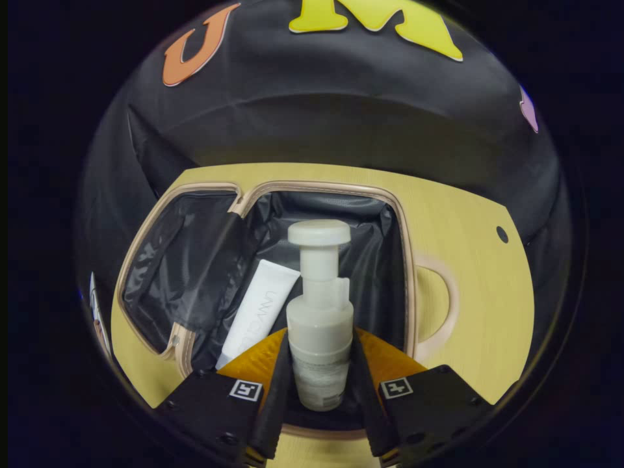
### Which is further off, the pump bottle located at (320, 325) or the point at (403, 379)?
the pump bottle located at (320, 325)

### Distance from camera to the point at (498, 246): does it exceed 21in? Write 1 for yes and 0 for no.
0

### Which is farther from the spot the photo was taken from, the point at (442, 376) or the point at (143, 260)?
the point at (143, 260)

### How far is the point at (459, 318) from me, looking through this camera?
9.5in

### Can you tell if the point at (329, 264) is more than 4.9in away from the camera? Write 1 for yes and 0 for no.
0

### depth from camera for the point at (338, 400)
3.9in

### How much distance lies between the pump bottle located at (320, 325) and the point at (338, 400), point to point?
3.1in

